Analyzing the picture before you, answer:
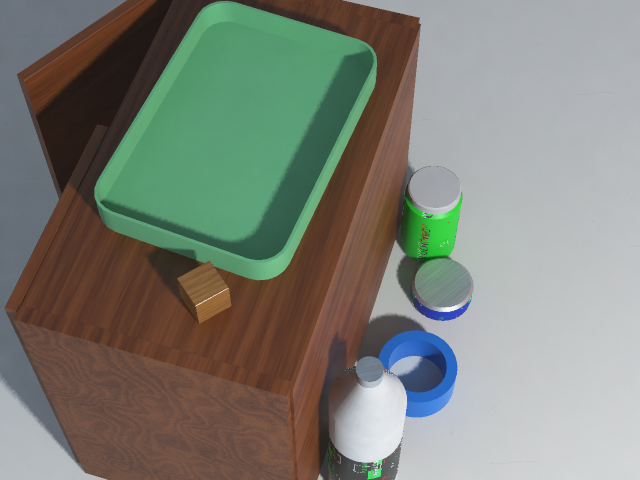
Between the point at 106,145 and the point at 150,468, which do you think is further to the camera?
the point at 150,468

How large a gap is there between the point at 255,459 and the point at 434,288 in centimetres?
43.8

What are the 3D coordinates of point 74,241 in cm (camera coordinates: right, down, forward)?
(-25.3, 0.2, 124.9)

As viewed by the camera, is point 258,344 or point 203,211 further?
point 203,211

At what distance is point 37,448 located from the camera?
1.574 metres

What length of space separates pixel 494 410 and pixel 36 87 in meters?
0.715

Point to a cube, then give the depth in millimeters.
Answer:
(204, 292), 1174 millimeters

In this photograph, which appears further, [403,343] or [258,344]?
[403,343]

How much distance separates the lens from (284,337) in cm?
118.9

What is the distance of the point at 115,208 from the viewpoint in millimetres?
1266

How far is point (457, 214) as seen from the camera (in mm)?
1633

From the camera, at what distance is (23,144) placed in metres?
1.831

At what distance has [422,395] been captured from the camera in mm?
1559

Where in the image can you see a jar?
(431, 213)

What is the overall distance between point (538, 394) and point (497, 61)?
0.572 m

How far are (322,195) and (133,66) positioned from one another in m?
0.357

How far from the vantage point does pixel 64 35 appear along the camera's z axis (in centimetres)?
194.5

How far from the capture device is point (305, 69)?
136.3 centimetres

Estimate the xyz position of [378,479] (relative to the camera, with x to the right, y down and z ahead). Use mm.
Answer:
(70, 287, 1453)
